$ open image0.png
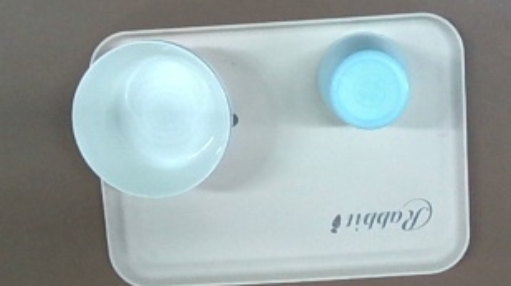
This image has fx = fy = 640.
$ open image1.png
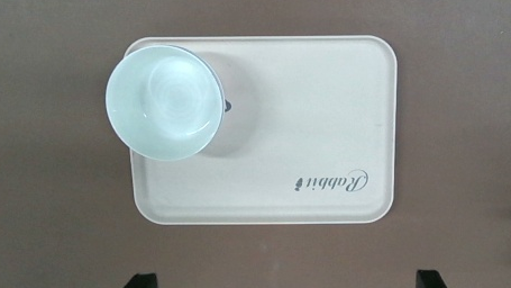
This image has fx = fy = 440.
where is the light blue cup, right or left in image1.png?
left
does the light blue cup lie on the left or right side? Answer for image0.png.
right
